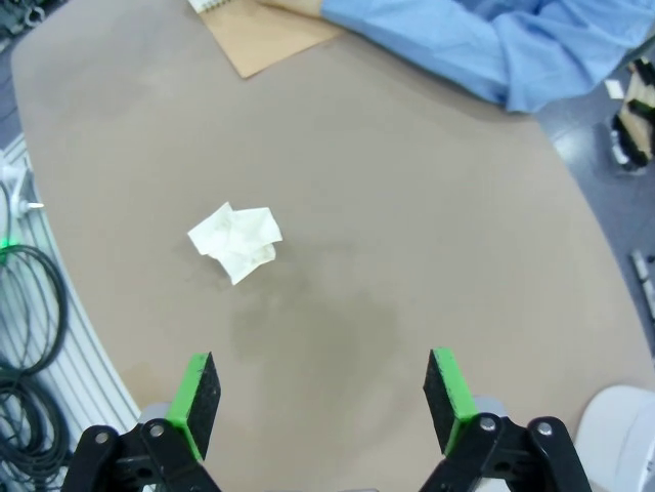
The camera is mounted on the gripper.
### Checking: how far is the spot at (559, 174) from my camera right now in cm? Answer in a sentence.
The spot at (559, 174) is at a depth of 40.3 centimetres.

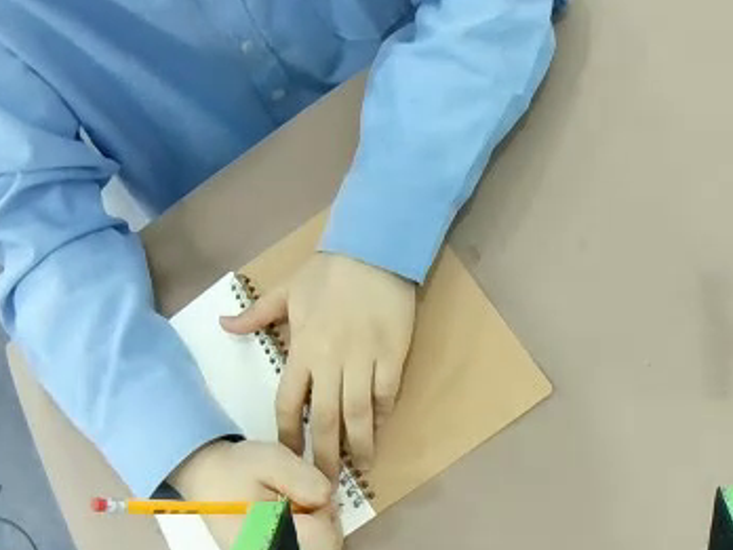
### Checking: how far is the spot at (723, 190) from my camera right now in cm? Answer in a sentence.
The spot at (723, 190) is at a depth of 47.2 centimetres.

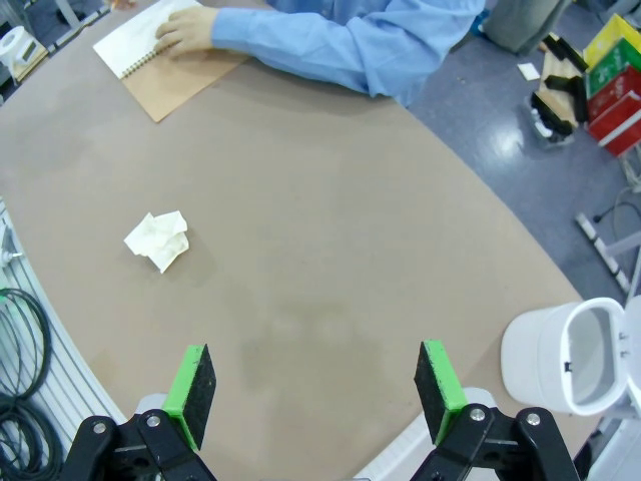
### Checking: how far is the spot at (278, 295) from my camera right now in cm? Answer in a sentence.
The spot at (278, 295) is at a depth of 44.9 centimetres.

